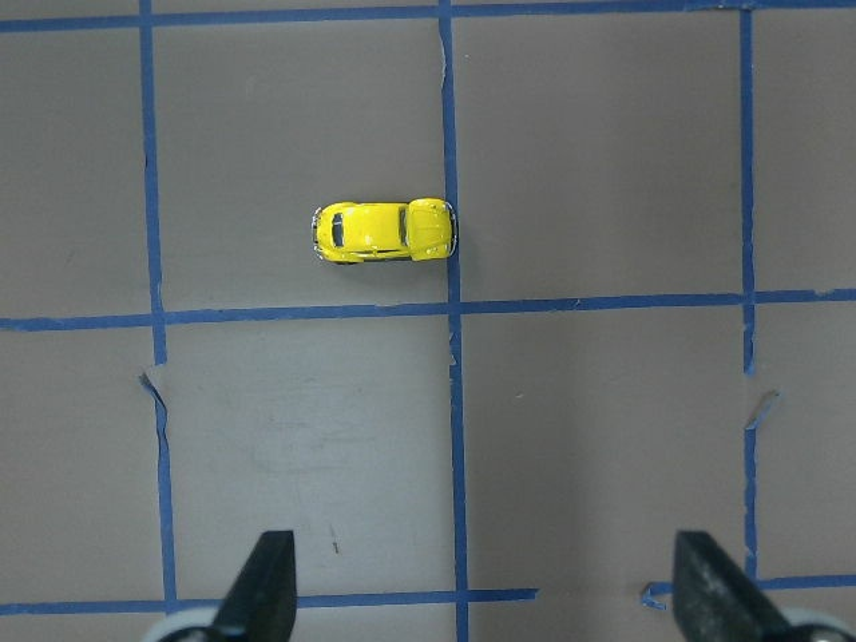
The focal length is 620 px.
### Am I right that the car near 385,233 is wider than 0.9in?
yes

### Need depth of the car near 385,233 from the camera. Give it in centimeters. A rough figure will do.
Roughly 46cm.

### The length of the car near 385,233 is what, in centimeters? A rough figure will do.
I'd put the car near 385,233 at 11cm.

